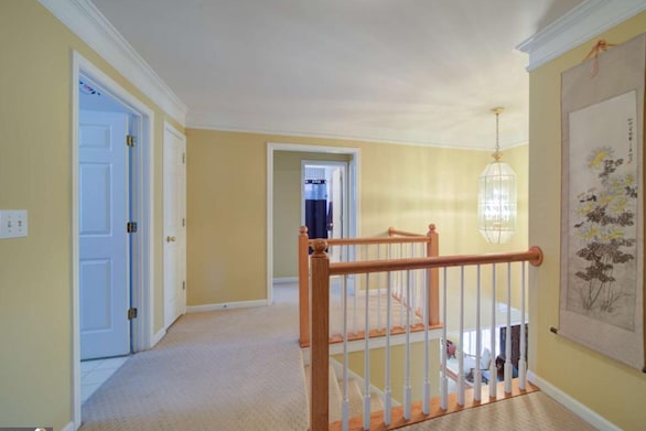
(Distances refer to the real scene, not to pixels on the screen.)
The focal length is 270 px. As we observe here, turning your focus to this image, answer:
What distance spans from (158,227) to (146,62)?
1300 millimetres

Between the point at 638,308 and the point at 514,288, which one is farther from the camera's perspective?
the point at 514,288

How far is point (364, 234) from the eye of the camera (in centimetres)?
361

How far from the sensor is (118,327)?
2211mm

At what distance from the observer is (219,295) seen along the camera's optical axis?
3.20m

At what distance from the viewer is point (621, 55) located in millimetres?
1276

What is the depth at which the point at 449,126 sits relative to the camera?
346cm

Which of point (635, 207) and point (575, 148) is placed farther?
point (575, 148)

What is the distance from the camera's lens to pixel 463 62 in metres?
1.96

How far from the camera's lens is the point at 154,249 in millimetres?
2377

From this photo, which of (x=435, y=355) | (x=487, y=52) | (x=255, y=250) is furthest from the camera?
(x=255, y=250)

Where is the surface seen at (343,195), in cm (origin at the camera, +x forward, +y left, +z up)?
(408, -31, 30)

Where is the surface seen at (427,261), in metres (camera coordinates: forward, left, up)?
(1.48, -0.58, -0.26)

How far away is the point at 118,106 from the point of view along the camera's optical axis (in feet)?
6.92

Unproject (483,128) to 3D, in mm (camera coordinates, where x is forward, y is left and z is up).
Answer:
(3537, -2141, 1158)

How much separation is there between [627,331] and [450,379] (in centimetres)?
373

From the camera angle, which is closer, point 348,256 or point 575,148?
point 575,148

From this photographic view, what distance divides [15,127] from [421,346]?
10.2 feet

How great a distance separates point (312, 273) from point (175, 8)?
160 cm

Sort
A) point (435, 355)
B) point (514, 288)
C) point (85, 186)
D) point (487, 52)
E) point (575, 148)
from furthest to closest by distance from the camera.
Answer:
1. point (514, 288)
2. point (435, 355)
3. point (85, 186)
4. point (487, 52)
5. point (575, 148)

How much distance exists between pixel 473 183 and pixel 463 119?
3.90ft

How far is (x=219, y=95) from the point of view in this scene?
2.69 metres

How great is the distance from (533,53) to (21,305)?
120 inches
